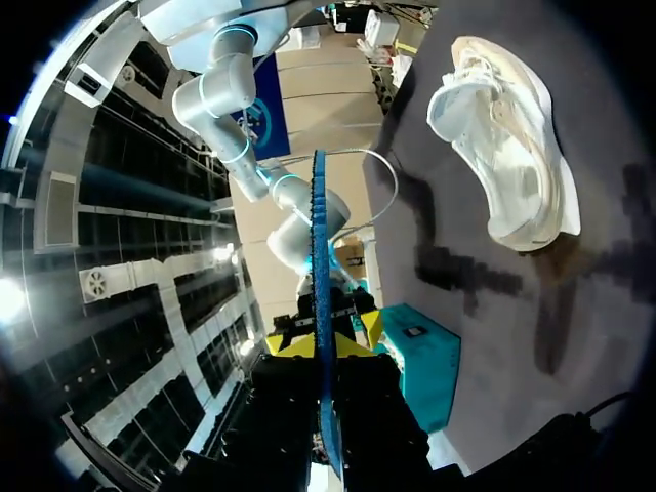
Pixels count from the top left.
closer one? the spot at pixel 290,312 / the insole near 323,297 The insole near 323,297.
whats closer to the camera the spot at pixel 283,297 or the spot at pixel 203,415 The spot at pixel 283,297.
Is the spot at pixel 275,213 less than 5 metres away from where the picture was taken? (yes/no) Yes.
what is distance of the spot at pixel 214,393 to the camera Roughly 5.29 metres.
